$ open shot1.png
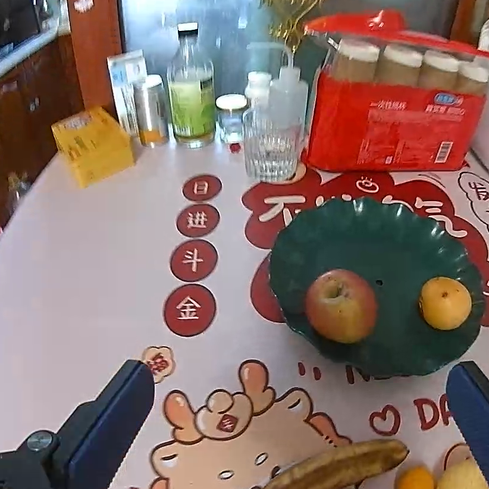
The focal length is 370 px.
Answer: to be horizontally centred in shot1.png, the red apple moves left.
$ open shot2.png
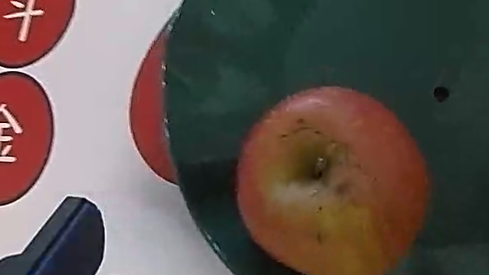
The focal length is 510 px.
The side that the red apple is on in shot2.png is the right.
